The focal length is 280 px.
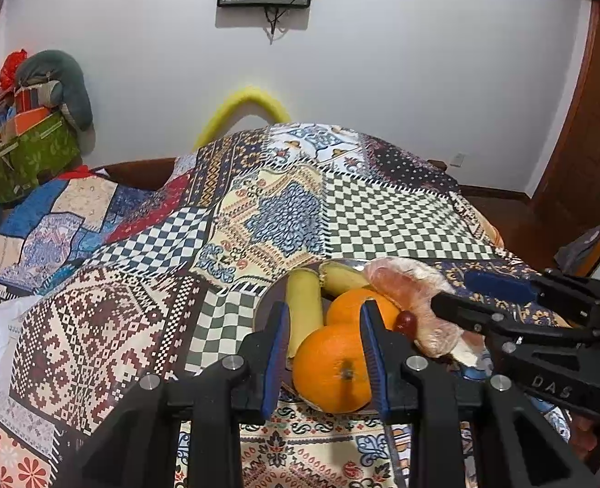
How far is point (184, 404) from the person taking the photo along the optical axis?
65 mm

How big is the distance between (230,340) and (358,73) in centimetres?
132.0

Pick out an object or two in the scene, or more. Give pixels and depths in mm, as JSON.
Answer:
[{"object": "patchwork bedspread", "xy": [280, 217], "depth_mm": 370}, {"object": "banana", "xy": [304, 309], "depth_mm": 241}]

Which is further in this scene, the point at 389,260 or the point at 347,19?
the point at 347,19

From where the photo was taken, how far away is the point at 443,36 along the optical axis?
99.0cm

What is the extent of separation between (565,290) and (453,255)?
0.803ft

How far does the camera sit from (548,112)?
1.236 m

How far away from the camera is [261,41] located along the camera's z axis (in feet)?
3.310

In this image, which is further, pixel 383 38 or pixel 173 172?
pixel 383 38

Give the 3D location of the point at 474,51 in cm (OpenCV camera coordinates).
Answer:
(91.0, -104.3, 102.7)

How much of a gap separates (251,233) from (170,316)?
0.169 m

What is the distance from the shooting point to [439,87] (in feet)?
3.916

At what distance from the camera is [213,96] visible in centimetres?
115.4

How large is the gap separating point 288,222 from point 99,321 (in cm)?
25.7

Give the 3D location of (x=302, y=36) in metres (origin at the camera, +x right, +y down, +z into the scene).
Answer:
(-0.010, -0.920, 1.007)

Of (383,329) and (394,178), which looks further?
(394,178)

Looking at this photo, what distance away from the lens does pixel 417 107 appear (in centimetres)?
127.9

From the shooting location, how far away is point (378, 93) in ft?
4.009
